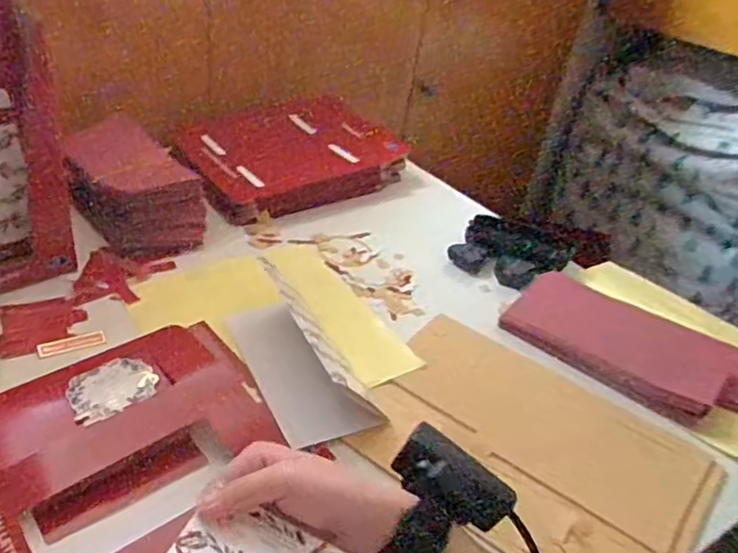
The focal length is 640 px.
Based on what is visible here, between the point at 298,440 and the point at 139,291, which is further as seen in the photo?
the point at 139,291

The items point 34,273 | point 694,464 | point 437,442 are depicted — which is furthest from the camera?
point 34,273

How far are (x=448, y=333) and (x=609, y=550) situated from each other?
23.7 centimetres

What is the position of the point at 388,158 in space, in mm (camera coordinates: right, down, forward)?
(19, -150, 859)

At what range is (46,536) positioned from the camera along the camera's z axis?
1.243ft

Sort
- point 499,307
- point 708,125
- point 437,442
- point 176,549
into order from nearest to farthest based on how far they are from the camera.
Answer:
1. point 176,549
2. point 437,442
3. point 499,307
4. point 708,125

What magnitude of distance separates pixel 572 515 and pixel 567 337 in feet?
0.651

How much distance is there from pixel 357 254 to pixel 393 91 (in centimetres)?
67.4

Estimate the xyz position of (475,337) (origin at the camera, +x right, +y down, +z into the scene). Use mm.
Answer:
(98, 61, 637)

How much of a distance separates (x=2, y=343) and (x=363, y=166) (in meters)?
0.503

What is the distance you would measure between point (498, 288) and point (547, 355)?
110mm

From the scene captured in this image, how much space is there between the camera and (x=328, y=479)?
0.359m

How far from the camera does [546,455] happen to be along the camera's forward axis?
51.3 centimetres

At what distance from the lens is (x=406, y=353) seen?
0.595 m

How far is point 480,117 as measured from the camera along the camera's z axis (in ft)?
4.890

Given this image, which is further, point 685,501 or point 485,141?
point 485,141

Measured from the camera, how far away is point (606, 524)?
1.559 ft

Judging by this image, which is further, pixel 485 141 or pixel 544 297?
pixel 485 141

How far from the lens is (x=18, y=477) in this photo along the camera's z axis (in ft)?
1.321

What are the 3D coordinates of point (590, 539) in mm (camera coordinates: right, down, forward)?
(152, 187, 465)

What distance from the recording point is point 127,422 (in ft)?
1.501

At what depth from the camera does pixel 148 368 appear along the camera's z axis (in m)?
0.502

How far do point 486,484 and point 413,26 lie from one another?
1.041 metres
